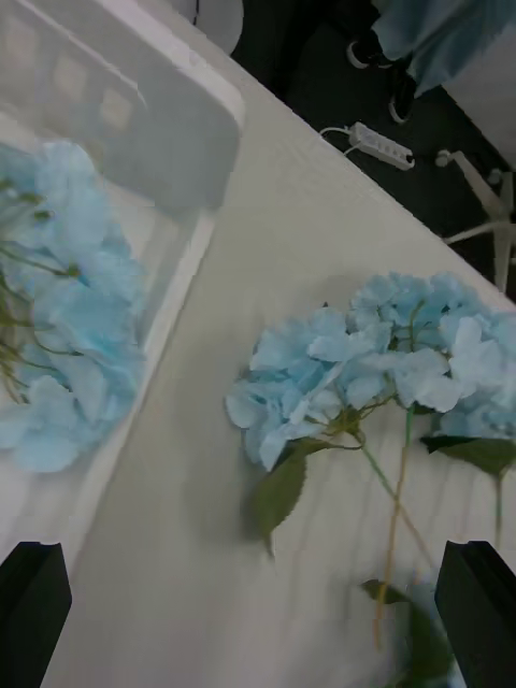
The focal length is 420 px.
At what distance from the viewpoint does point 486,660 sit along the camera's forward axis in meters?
0.089

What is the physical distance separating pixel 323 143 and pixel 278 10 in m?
1.351

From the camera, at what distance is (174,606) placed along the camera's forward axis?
29.2cm

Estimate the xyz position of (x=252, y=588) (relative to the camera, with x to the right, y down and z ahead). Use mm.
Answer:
(-3, 190, 325)

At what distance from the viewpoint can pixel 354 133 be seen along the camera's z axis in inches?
58.49

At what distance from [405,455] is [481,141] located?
210.3cm

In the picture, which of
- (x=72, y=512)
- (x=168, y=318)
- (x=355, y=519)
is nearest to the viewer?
(x=72, y=512)

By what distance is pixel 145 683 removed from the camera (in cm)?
27.7

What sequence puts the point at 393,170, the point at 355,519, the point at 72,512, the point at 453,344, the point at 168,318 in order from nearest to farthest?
the point at 72,512
the point at 168,318
the point at 453,344
the point at 355,519
the point at 393,170

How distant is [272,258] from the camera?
0.368 metres

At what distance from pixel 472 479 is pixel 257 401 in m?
0.317

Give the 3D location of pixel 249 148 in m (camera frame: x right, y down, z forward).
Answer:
(-0.005, -0.171, 0.367)

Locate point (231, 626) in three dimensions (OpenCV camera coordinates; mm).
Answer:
(-18, 212, 313)

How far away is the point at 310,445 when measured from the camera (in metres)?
0.365

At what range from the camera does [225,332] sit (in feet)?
1.102

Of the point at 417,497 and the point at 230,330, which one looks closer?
the point at 230,330

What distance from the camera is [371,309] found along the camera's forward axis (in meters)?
0.381

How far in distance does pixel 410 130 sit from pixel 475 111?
1.433 ft

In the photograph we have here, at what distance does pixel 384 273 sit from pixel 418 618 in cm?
34.7

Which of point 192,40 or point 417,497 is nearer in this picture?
point 192,40

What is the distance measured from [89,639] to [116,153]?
12.16 inches

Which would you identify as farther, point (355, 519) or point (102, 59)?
point (355, 519)

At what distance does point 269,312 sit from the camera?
0.360 meters
